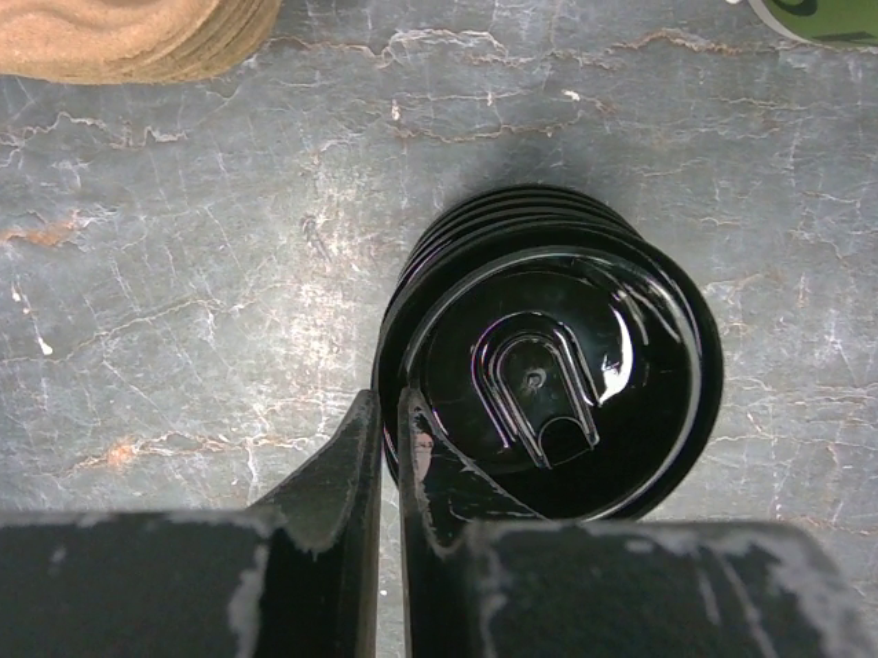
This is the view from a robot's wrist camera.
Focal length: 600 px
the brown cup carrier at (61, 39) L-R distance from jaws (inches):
left: 2.9
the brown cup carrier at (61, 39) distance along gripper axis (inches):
2.2
